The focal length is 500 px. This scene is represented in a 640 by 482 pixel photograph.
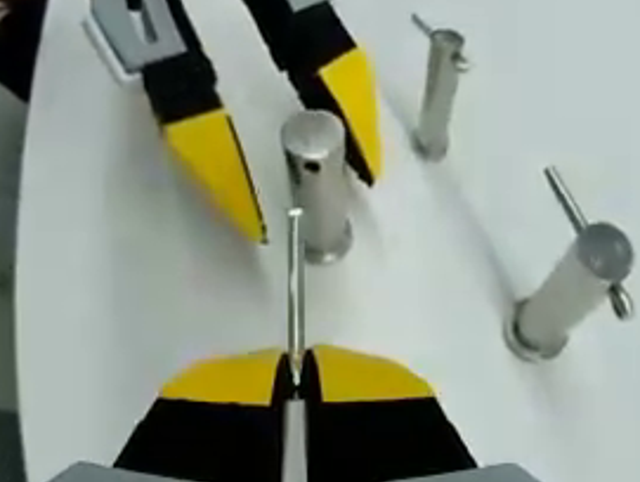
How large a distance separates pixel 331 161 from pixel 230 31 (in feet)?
0.570

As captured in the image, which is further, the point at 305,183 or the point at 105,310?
the point at 105,310

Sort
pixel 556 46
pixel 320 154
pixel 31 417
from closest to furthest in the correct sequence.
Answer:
pixel 320 154 → pixel 31 417 → pixel 556 46

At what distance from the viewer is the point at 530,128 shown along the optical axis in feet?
0.758

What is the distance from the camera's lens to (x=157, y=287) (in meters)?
0.198

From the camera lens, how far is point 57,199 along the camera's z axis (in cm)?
22.1

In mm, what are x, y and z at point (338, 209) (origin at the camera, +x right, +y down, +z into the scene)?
(7, -11, 176)

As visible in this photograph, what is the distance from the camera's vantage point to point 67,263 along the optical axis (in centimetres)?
20.3

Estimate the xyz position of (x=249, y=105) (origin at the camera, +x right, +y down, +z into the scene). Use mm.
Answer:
(-36, -69, 247)

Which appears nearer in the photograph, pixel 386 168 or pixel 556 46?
pixel 386 168

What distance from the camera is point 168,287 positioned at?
198mm

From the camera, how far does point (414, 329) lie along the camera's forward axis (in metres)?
0.186

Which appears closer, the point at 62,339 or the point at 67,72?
the point at 62,339

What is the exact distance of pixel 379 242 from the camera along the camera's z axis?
20.5 cm

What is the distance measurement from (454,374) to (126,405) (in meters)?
0.120

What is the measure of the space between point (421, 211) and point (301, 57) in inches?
3.29

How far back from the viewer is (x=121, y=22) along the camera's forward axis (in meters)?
0.144

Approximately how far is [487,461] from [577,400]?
41 millimetres

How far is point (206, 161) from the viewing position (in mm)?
156

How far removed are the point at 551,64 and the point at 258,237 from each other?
0.199 metres

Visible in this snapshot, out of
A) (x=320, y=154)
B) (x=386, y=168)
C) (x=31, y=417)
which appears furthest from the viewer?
(x=386, y=168)

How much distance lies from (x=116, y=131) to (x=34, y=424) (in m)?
0.153

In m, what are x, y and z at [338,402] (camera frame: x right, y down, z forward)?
(0.004, 0.032, 0.094)
